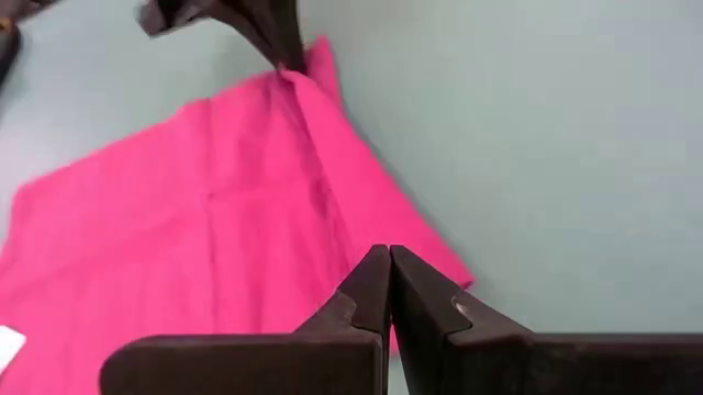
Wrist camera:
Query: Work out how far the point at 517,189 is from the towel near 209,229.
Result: A string stretched from the point at 517,189 to the towel near 209,229 would measure 7.2 inches.
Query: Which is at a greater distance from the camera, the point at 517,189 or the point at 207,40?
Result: Depth comparison of the point at 517,189 and the point at 207,40: the farther is the point at 207,40.
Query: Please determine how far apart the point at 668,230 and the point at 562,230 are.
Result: The Euclidean distance from the point at 668,230 to the point at 562,230 measures 1.5 inches.
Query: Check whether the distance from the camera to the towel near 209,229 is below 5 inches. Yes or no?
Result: No.
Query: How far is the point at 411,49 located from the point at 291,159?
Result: The 3D distance between the point at 411,49 and the point at 291,159 comes to 4.3 inches.
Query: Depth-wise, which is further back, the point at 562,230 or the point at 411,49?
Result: Between the point at 562,230 and the point at 411,49, the greater distance from the camera belongs to the point at 411,49.
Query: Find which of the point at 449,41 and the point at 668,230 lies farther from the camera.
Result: Looking at the point at 449,41 and the point at 668,230, the one further back is the point at 449,41.
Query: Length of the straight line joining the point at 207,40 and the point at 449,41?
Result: From the point at 207,40 to the point at 449,41 it is 9.2 inches.
